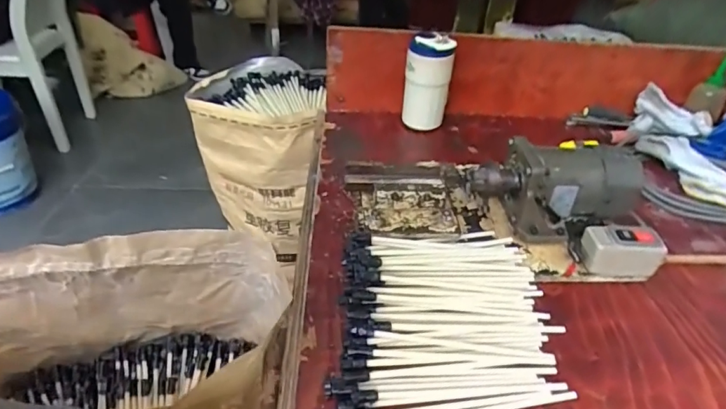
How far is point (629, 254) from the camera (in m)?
0.549
